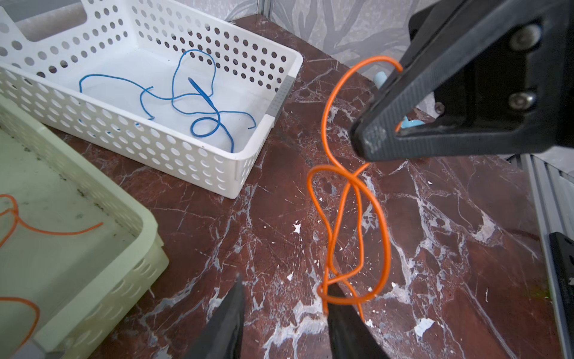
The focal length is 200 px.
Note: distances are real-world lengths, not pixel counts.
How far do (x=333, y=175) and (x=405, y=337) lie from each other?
0.602 feet

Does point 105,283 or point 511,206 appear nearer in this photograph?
point 105,283

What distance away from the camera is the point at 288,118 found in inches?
13.24

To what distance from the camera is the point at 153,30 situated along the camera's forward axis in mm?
319

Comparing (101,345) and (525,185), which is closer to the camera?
(101,345)

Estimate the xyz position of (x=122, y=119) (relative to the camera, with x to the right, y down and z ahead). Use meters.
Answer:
(-0.141, -0.048, 0.173)

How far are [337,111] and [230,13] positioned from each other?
397mm

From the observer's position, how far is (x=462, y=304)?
0.752ft

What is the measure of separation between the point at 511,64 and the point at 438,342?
242 mm

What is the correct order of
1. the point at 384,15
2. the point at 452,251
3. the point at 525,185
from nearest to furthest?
the point at 452,251
the point at 525,185
the point at 384,15

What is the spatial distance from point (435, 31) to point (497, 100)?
0.038m

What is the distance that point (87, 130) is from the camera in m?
0.209

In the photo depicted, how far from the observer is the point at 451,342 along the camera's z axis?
20.5 cm

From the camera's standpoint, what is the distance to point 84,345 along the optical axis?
0.421 feet

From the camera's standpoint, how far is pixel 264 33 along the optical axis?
48.2 cm

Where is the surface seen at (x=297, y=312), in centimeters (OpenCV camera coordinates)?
(1.1, 11.8, 19.0)

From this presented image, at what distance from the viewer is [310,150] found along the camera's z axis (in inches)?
12.09
